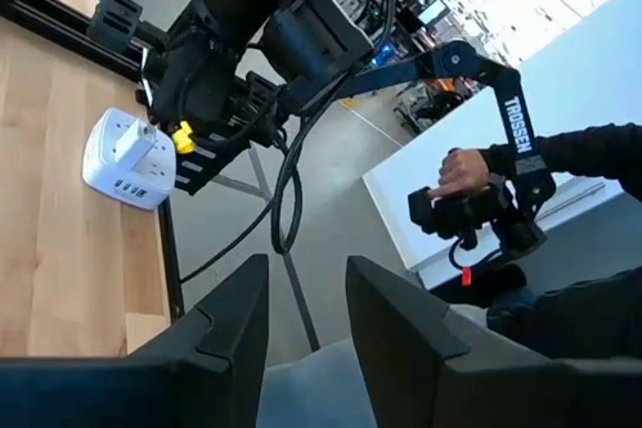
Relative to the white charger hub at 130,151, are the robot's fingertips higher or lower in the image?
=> In the image, the robot's fingertips appear lower than the white charger hub at 130,151.
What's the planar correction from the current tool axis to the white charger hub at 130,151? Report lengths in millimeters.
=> The in-plane displacement from the gripper axis to the white charger hub at 130,151 amounts to 162 millimeters left and 49 millimeters down.
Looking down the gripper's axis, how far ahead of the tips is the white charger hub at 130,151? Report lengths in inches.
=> In the pointing direction, the distance still to close between the jaws and the white charger hub at 130,151 is 13.7 inches.
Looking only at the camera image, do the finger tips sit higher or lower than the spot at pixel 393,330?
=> The finger tips are higher in the camera image.
